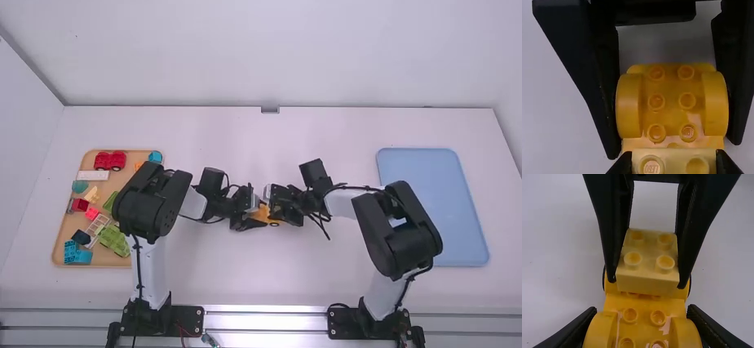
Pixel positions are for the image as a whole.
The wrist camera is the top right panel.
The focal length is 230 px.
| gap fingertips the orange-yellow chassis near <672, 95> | 3cm |
